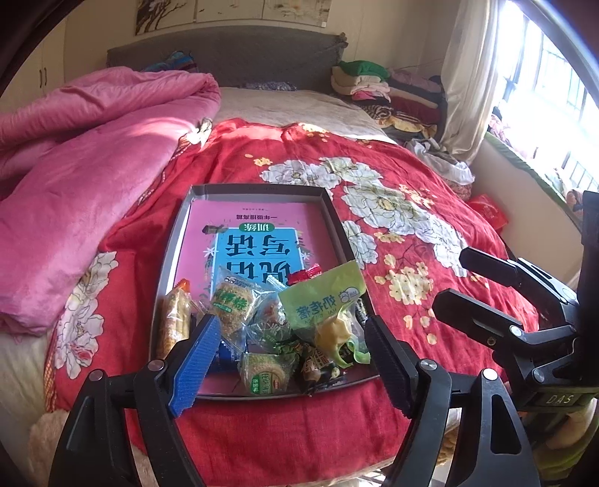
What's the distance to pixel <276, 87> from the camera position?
approx. 142.3 cm

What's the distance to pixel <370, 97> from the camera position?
approx. 132.1 cm

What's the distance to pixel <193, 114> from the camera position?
approx. 56.4 cm

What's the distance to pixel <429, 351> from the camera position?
approx. 23.4 cm

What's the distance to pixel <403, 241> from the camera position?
approx. 34.4 cm

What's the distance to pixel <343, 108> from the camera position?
approx. 110.2 cm

